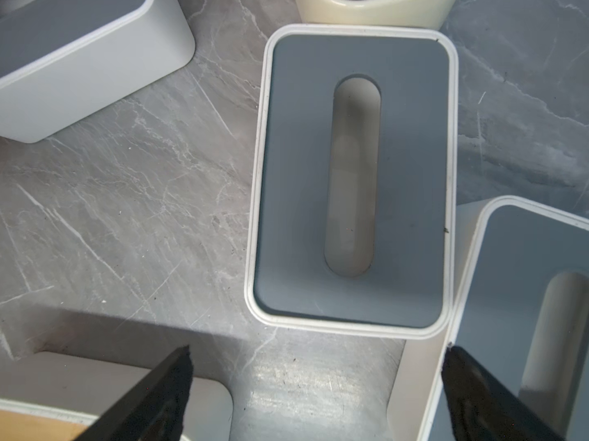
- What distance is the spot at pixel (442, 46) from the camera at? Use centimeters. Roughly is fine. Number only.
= 16
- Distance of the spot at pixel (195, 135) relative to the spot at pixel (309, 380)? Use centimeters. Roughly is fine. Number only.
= 21
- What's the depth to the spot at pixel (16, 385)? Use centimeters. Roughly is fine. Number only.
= 21
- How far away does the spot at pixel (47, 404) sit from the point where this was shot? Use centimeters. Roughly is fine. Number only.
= 19
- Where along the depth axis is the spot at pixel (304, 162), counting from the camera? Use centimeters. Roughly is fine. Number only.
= 17
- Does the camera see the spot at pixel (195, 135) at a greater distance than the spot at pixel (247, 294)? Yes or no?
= yes
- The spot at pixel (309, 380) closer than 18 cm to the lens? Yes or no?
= no
